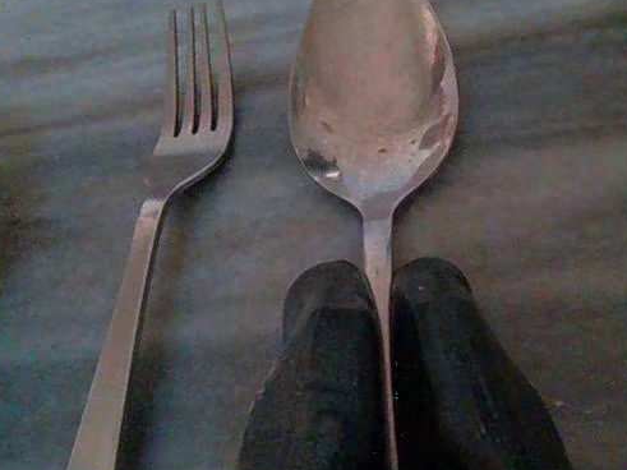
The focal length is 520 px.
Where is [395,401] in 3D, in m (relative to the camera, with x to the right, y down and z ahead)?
(0.015, 0.030, 0.092)

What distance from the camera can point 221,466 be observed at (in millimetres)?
87

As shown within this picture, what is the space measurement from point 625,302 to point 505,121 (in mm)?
46

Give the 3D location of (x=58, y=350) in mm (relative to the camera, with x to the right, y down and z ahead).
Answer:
(-54, 25, 111)

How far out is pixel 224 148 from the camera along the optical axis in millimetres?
128

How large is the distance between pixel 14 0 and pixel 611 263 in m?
0.236

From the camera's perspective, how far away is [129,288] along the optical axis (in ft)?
0.368

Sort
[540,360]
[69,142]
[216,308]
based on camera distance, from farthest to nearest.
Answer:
[69,142], [216,308], [540,360]

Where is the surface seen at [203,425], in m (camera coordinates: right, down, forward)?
(-0.020, 0.034, 0.092)

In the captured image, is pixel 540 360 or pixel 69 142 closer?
pixel 540 360

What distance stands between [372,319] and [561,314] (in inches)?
1.29

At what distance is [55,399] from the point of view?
0.343ft

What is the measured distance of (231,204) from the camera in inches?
4.72

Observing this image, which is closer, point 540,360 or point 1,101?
point 540,360

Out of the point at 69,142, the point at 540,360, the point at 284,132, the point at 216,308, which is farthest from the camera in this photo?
the point at 69,142

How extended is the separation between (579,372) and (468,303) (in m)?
0.020

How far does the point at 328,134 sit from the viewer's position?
4.98 inches

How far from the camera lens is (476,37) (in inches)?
4.89

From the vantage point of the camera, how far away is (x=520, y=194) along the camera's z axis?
10.1 centimetres

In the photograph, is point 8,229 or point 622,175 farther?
point 8,229

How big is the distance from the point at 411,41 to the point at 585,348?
0.080m

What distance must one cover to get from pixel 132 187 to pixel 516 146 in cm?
9.2

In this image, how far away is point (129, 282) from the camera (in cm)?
11.3
